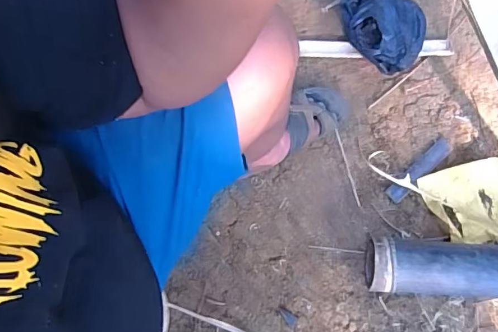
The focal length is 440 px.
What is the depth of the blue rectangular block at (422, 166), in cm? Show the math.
Endpoints: (389, 200), (448, 141)
Physical size ≈ 16.2 cm
Size in the image = √((448 - 389)² + (200 - 141)²) = 83 px
Distance from the camera = focal length · physical size / size in the image = 440 · 16.2 / 83 = 85.9 cm
